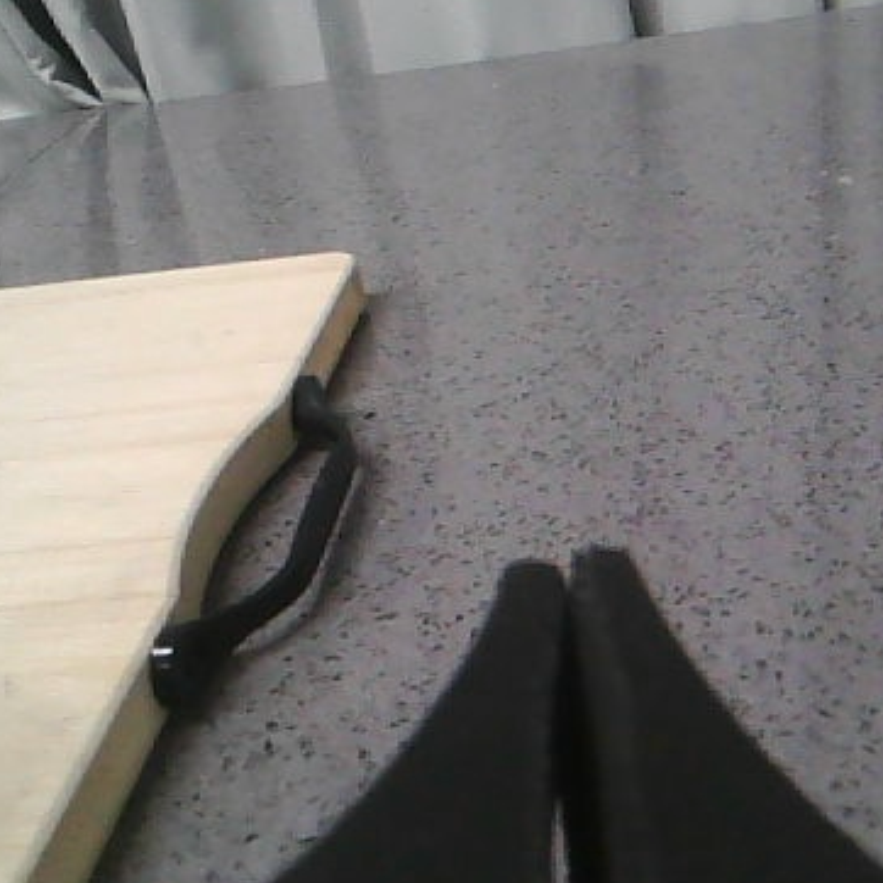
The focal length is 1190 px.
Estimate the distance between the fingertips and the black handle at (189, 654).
around 140 millimetres

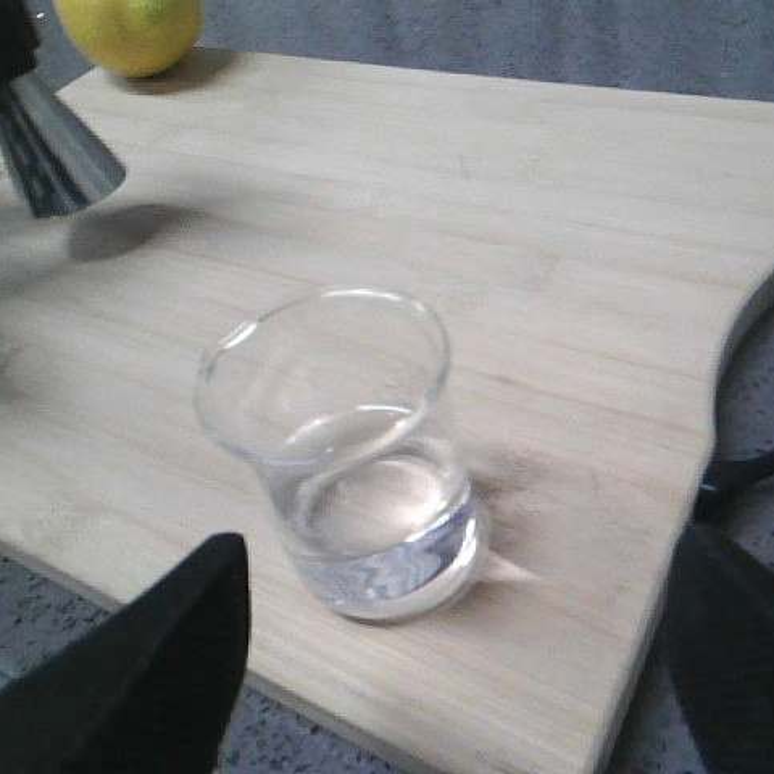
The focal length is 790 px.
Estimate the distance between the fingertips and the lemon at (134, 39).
around 353 millimetres

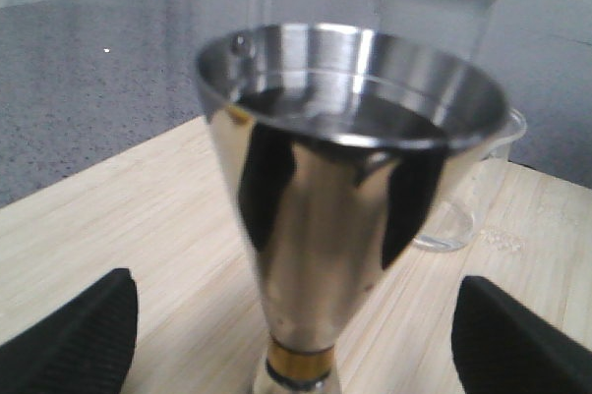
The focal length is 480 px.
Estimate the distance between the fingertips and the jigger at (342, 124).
around 45 millimetres

